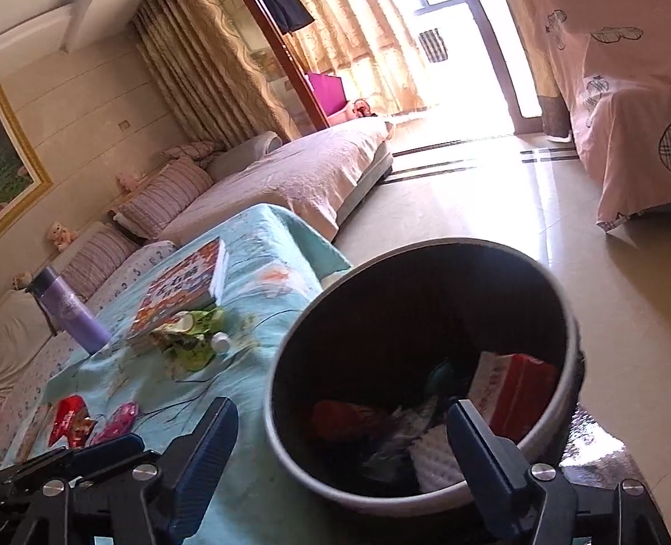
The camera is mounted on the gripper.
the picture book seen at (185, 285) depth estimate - 47.3 centimetres
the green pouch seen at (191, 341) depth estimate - 36.0 centimetres
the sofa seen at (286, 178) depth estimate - 139.6 centimetres
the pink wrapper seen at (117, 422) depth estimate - 30.1 centimetres
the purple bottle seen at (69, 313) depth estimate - 48.9 centimetres
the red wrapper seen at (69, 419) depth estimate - 30.0 centimetres
